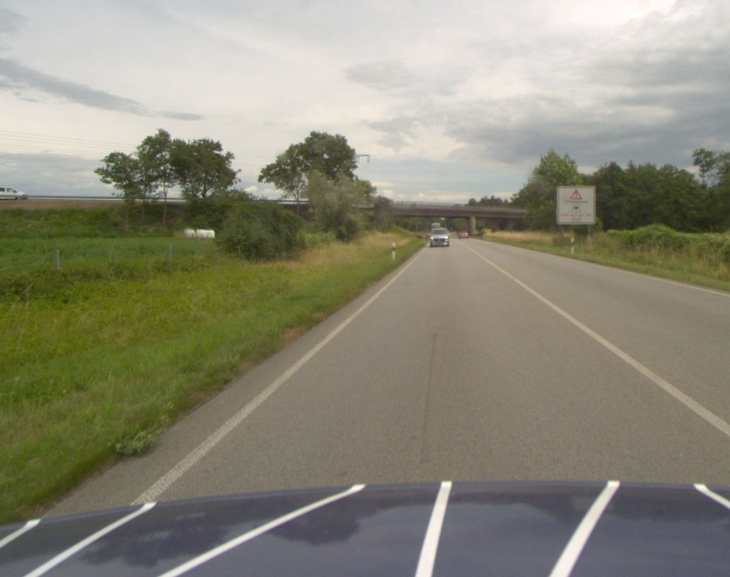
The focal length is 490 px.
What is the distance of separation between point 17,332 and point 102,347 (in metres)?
2.43

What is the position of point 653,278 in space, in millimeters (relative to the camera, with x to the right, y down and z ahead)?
(9018, -275, 14132)

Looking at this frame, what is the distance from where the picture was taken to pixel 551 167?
156 feet

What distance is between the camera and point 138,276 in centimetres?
1765

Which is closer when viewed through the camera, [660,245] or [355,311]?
[355,311]

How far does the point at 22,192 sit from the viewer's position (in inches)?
2988

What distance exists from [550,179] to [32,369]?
47461 mm

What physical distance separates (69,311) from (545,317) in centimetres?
1057

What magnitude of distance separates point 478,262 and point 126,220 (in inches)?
2547

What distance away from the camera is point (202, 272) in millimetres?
21444

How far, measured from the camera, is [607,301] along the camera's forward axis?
33.0ft

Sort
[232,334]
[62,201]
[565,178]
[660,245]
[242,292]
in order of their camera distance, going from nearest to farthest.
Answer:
[232,334]
[242,292]
[660,245]
[565,178]
[62,201]

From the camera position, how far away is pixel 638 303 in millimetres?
9640

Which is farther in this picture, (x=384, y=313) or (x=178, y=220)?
(x=178, y=220)

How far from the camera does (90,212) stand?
7486cm

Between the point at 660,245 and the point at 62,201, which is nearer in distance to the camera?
the point at 660,245

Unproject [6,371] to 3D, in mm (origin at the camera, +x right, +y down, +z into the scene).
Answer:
(-4922, 1099, 8144)

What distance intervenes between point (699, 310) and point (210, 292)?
12940mm

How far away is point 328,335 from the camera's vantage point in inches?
334

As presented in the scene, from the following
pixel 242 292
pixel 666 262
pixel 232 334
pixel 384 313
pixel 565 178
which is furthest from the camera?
pixel 565 178

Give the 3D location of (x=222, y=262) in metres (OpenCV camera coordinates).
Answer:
(-6.00, -1.24, 23.20)

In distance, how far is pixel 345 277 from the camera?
1951 cm

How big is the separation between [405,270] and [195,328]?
11.4 meters
